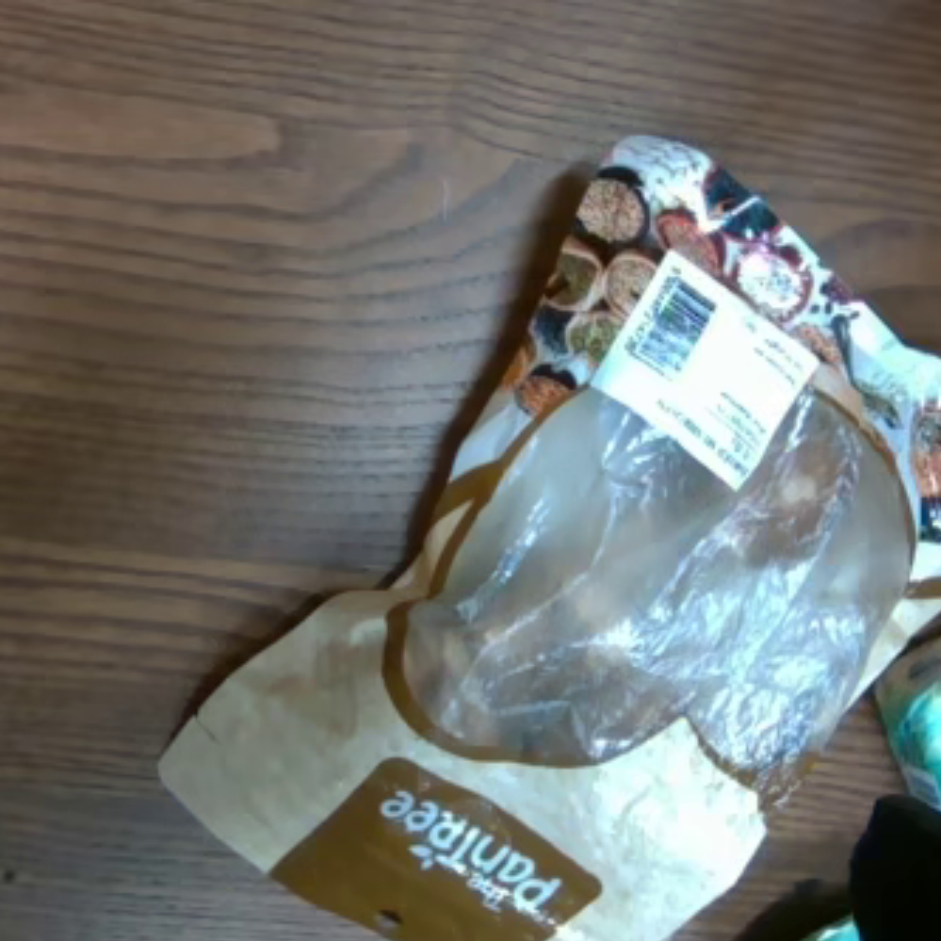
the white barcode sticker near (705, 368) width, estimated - 1.8 in.
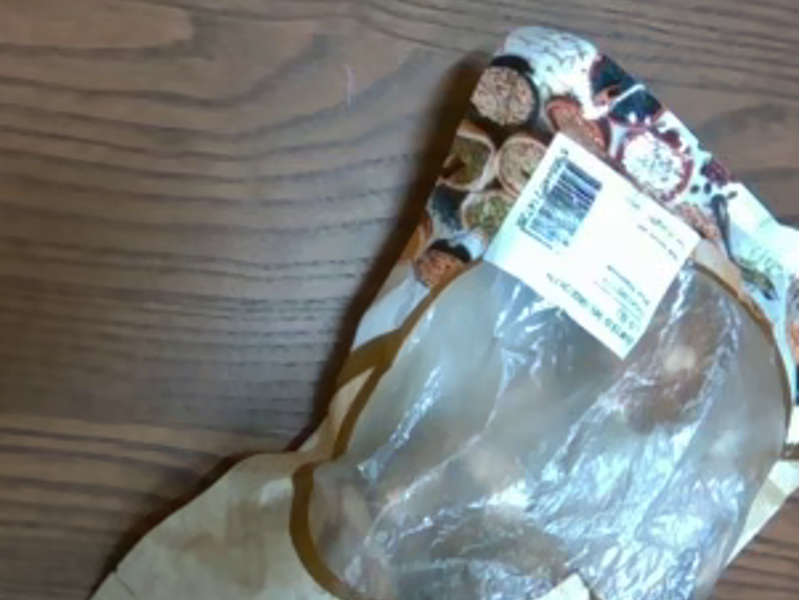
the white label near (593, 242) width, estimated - 1.7 in.
